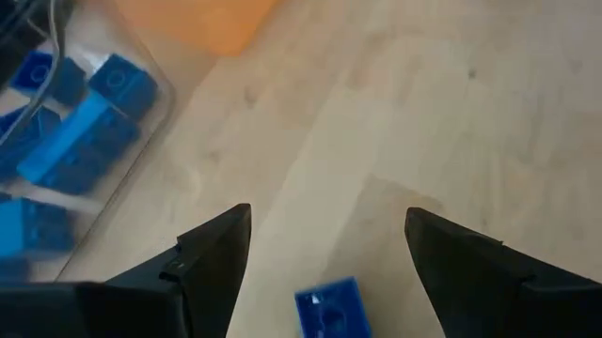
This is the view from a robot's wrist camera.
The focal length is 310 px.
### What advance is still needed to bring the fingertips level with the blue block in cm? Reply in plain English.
The gripper's remaining advance to be level with the blue block is 2.0 centimetres.

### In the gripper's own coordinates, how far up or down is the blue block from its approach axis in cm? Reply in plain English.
The up/down offset of the blue block from the tool axis, in the end effector's frame, is 5.8 centimetres down.

